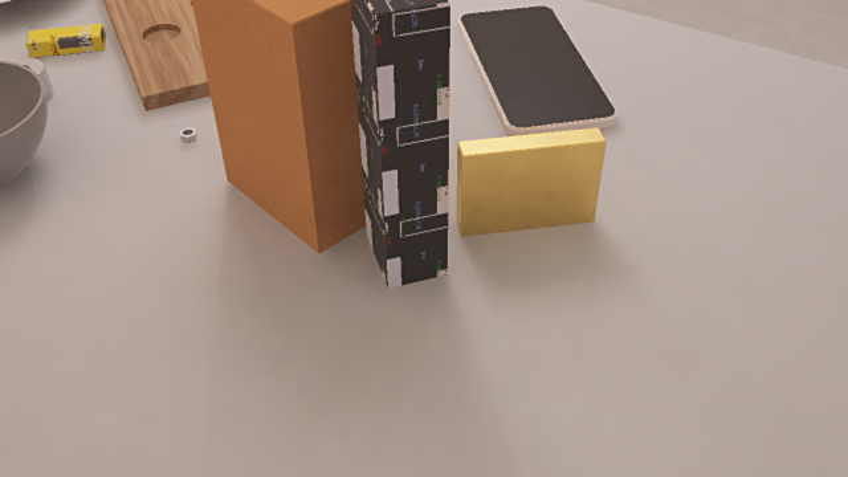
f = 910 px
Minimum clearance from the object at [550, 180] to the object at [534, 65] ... 7.2 centimeters
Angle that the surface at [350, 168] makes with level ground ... 90 degrees
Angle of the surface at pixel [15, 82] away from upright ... 14 degrees
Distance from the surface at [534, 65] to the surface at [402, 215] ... 22.9 centimeters
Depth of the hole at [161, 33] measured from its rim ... 0.5 centimeters
